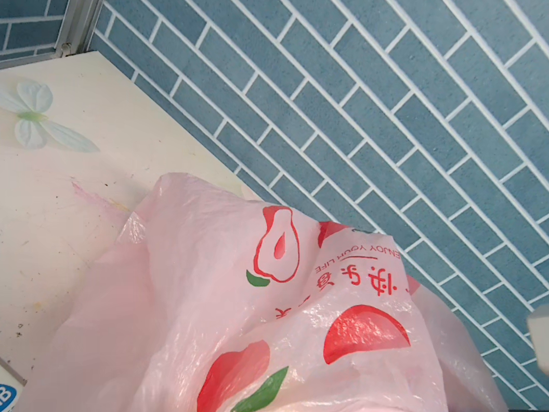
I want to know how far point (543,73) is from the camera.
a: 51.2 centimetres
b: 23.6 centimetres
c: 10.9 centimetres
a
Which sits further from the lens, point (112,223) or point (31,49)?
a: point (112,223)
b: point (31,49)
b
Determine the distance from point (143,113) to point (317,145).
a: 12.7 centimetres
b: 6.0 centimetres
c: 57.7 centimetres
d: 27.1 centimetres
d
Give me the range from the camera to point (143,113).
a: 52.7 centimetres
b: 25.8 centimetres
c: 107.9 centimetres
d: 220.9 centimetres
a
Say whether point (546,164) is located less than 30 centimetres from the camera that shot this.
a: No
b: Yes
a
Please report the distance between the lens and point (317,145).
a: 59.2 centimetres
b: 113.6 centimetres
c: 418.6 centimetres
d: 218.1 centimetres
a
